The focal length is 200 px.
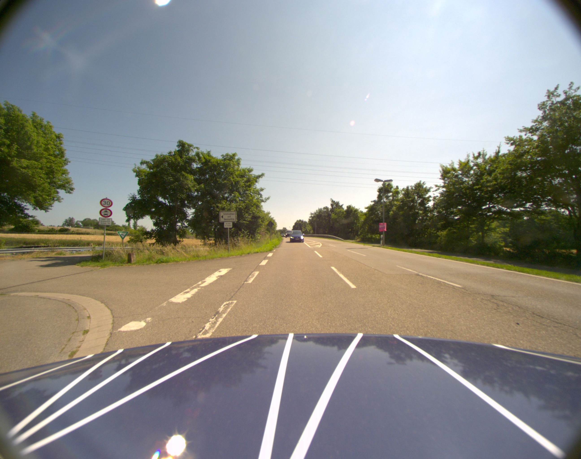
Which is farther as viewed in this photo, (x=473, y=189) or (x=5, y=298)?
(x=473, y=189)

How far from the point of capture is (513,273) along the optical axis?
7.02 m

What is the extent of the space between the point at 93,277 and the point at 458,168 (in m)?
25.2

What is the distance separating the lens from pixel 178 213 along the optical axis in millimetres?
18410

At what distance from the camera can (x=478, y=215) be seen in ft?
52.8

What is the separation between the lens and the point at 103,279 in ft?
27.2

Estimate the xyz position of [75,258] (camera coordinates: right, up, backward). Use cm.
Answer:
(-1724, -214, -1627)

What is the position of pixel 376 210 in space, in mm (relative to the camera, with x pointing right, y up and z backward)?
(12750, 3193, -30777)

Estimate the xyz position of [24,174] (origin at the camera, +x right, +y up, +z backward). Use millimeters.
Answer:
(-16156, 3472, -12327)

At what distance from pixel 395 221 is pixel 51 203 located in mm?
35134

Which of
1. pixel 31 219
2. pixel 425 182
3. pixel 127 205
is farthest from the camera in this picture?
pixel 425 182

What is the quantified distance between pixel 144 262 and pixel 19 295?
4.88 metres

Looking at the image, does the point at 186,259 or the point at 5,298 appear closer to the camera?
the point at 5,298

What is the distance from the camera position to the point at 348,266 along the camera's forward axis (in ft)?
28.6

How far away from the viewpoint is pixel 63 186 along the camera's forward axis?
1701 cm

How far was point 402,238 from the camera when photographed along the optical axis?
24.8m

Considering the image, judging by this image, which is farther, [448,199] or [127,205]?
[448,199]

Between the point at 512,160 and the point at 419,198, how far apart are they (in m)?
10.6

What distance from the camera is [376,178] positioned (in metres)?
19.0

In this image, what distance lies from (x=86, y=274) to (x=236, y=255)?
712 cm

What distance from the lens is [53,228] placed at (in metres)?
63.1

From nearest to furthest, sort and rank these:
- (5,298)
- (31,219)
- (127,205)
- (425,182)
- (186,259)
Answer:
1. (5,298)
2. (186,259)
3. (127,205)
4. (31,219)
5. (425,182)

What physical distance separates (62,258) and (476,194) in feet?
109
